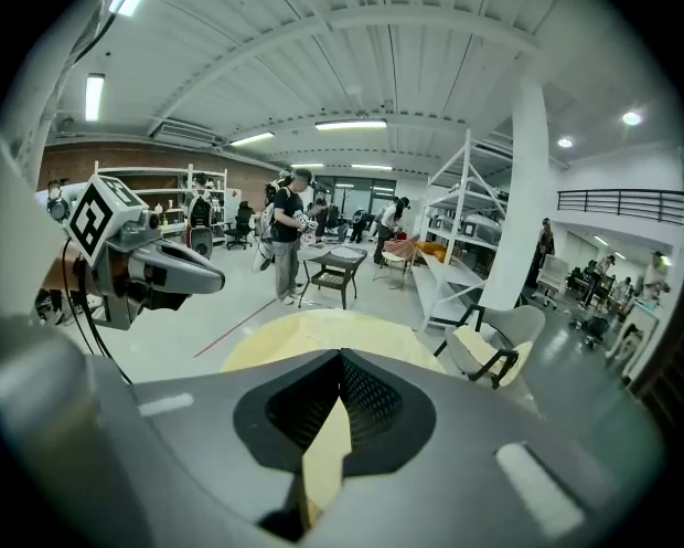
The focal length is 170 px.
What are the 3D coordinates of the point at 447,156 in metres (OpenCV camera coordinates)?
(2.662, -2.943, 3.232)

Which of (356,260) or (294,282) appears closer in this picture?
(356,260)

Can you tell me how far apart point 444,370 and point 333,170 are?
5.749 metres

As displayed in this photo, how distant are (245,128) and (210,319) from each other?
4.060 m

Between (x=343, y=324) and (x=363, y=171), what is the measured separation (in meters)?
5.369

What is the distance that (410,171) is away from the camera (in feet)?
15.327

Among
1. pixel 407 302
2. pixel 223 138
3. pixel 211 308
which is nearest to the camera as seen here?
pixel 211 308

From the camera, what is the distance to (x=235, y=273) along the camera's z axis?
252.7 centimetres

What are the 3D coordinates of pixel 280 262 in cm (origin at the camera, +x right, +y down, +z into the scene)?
(-66.5, -12.4, 174.9)

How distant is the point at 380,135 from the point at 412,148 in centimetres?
96.9

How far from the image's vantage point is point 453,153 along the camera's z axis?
2.955 meters

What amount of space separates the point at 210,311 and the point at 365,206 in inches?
189.22

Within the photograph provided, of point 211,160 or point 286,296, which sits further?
point 211,160

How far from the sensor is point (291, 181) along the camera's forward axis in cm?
158.1

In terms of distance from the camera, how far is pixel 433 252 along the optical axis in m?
2.322

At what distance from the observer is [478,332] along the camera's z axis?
100.7 cm

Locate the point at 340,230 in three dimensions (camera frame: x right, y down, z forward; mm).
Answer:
(-37, -953, 3567)

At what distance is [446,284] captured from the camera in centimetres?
254.4

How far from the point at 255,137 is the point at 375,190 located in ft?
11.760

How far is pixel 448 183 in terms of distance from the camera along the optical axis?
2.414 metres

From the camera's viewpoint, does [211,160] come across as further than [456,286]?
Yes

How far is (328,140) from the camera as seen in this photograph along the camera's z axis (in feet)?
11.807

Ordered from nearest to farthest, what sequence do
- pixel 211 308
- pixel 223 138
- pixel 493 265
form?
pixel 493 265 < pixel 211 308 < pixel 223 138
